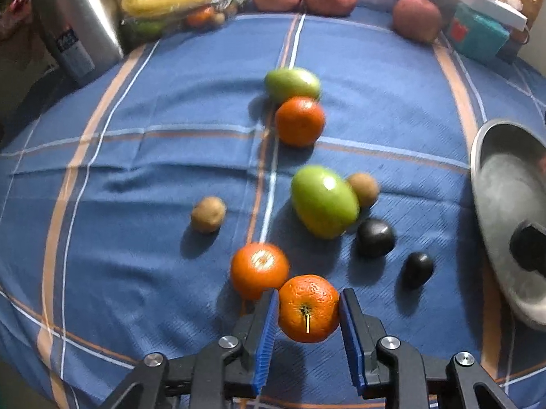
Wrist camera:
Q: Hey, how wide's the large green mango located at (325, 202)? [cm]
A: It measures about 4.0 centimetres.
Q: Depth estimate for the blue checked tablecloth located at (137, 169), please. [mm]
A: Roughly 185 millimetres from the viewpoint.
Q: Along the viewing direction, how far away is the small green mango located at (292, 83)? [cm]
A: Roughly 18.3 centimetres.
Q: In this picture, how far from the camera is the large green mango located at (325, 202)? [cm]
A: Maybe 15.3 centimetres.
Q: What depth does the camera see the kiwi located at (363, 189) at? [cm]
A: The depth is 17.3 centimetres.
